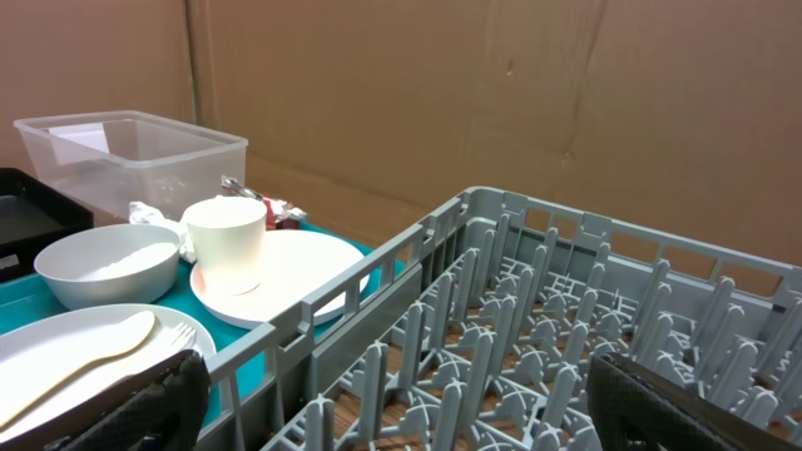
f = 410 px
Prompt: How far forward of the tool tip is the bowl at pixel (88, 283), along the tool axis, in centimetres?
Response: 22.0

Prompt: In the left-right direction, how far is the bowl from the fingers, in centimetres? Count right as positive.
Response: -26.7

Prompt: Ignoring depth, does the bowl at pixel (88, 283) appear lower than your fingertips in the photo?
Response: no

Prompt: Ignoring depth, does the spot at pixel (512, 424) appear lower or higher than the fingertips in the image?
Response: lower

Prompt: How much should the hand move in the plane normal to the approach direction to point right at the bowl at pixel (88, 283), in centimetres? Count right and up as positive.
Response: [-26.7, -12.0]

